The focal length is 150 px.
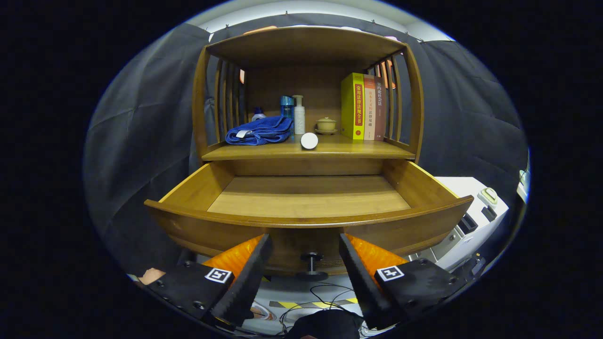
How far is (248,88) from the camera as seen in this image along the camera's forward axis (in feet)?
1.764

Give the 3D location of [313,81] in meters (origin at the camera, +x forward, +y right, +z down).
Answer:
(0.532, 0.030, -0.454)

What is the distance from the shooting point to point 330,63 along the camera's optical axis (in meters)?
0.472

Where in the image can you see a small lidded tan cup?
(326, 125)

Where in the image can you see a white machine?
[476,217]

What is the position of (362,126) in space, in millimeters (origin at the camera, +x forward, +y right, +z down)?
(464, 187, -185)

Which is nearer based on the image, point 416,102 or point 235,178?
point 416,102

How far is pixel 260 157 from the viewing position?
0.321 meters

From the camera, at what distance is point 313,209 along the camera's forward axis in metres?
0.325

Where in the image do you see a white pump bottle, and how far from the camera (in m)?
[299, 115], 0.560 m

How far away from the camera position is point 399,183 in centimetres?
36.4

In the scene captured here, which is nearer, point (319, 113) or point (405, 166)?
point (405, 166)

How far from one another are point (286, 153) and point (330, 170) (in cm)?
18.9

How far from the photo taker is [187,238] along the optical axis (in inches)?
6.52

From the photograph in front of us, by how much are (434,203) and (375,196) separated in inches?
6.27

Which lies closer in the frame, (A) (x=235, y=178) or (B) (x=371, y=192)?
(B) (x=371, y=192)

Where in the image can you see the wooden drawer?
(309,221)

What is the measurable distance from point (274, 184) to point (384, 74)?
1.947ft

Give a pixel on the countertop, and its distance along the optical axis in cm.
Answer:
[358,149], 33.8 cm

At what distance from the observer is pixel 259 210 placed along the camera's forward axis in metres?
0.319

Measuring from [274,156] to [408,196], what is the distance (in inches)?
13.31

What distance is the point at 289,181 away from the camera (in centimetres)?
45.0

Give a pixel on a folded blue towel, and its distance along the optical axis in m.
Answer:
(258, 132), 0.395 m
